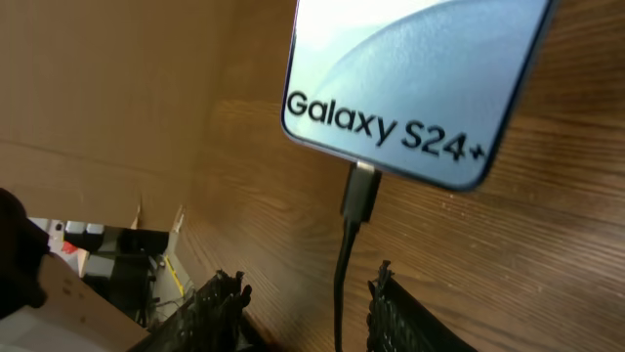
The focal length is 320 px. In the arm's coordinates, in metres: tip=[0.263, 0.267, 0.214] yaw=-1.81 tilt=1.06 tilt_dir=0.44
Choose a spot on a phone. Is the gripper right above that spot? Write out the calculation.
Phone: at (408, 67)
Where the gripper would land: (534, 285)
Gap right in the picture ≈ 0.034 m (measured parallel to the ground, though from here the point appears left of the landing spot)
Gap up in the picture ≈ 0.066 m
Picture right, in the arm's axes = (cos(yaw), sin(yaw)) = (cos(-1.81), sin(-1.81)) = (-0.237, -0.972)
Picture up, in the arm's axes = (-sin(yaw), cos(yaw)) = (0.972, -0.237)
Move = gap right × picture right + gap up × picture up = 0.034 × (-0.237, -0.972) + 0.066 × (0.972, -0.237) = (0.056, -0.049) m
Target = tip + move = (0.263, 0.267) + (0.056, -0.049) = (0.319, 0.218) m
Length of the move = √(0.056² + (-0.049)²) = 0.074 m
Lined up (within 0.02 m)? 0.074 ≥ 0.02, so no
